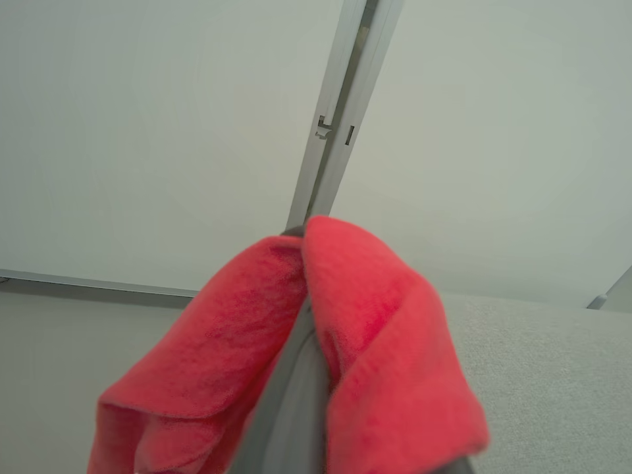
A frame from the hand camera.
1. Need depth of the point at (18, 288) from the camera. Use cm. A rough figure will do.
69 cm
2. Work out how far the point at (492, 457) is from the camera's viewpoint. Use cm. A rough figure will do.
26 cm
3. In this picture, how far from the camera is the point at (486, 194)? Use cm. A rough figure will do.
68 cm
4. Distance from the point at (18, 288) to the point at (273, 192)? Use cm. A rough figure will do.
58 cm
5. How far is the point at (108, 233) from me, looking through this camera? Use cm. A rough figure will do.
62 cm
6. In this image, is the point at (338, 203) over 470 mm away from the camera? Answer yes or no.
yes
